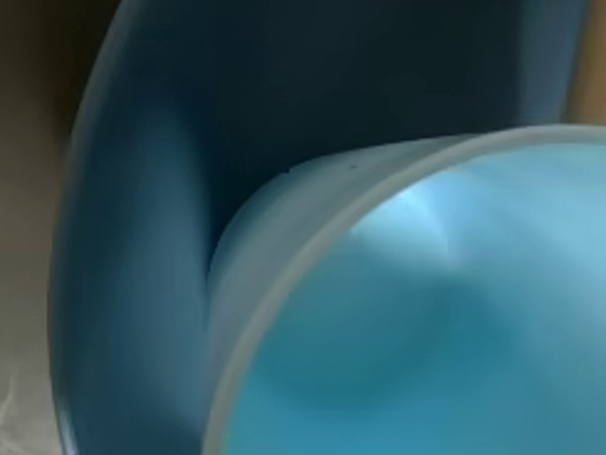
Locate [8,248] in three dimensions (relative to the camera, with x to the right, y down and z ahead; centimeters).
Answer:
(-5.7, 0.4, 15.5)

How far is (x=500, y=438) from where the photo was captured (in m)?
0.14

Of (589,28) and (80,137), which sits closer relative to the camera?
(80,137)

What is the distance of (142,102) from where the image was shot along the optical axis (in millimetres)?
115

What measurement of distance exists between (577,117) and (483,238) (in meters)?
0.03

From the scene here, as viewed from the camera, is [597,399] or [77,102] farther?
[77,102]

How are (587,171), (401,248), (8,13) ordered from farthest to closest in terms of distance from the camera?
(401,248)
(8,13)
(587,171)

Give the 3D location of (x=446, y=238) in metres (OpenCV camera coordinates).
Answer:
(0.029, 0.003, 0.166)

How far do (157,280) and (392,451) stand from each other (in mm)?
57

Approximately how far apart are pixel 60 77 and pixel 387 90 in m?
0.06

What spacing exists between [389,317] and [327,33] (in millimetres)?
59

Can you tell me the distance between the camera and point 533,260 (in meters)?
0.15

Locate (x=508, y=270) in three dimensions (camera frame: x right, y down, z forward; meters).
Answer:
(0.039, 0.008, 0.153)

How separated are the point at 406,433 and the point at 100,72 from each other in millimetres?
91

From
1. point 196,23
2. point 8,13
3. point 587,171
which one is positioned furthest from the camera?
point 8,13

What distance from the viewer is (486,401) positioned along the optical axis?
0.493 ft

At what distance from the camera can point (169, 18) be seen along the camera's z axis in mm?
112

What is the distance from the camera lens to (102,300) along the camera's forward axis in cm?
11.6

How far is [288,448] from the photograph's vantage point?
5.90 inches

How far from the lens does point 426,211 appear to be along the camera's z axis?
165mm

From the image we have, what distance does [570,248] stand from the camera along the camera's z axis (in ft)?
0.44

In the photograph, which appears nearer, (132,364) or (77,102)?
(132,364)

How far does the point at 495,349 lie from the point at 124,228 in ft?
0.25
